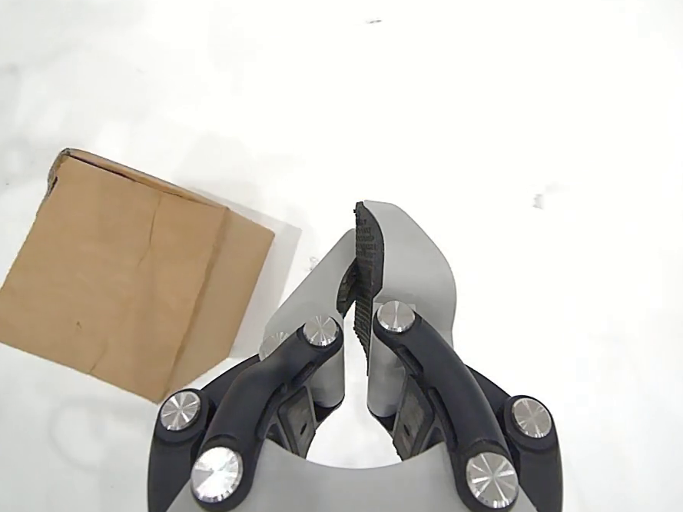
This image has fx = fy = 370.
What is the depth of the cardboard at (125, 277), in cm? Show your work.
Actual span: about 9.0 cm
Edge pixels: (89, 374), (163, 181)
Span in the image = sqrt((163 - 89)^2 + (374 - 181)^2) = 207 px
Distance from the camera = focal length * actual span / span in the image = 370 * 9.0 / 207 = 16.1 cm
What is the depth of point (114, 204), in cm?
16.5
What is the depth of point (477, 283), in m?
0.218
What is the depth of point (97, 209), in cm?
16.5
